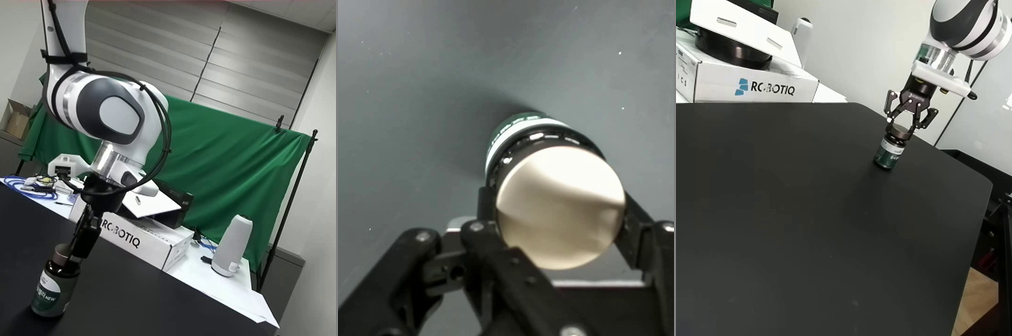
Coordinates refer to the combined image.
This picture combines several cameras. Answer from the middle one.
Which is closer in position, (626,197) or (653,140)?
(626,197)

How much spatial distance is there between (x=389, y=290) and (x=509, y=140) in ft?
0.359

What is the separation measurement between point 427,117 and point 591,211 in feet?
0.487

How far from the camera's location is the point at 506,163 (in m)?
0.159

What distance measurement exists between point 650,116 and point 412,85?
0.175 metres

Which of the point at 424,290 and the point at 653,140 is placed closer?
the point at 424,290

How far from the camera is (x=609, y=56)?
245 millimetres

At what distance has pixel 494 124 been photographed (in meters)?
0.253

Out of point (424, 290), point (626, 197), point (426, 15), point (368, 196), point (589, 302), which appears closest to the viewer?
point (589, 302)

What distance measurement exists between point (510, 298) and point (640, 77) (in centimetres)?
21.4

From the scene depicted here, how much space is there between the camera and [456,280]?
11.7cm

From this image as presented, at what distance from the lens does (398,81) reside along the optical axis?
0.793 feet

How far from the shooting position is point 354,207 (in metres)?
0.263

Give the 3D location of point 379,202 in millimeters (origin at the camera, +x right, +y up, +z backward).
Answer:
(-99, -26, -263)

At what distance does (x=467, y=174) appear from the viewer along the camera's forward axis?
262 mm

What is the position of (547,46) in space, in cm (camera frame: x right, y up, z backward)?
(2.9, 8.5, -24.1)

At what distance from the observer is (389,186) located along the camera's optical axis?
0.855 ft
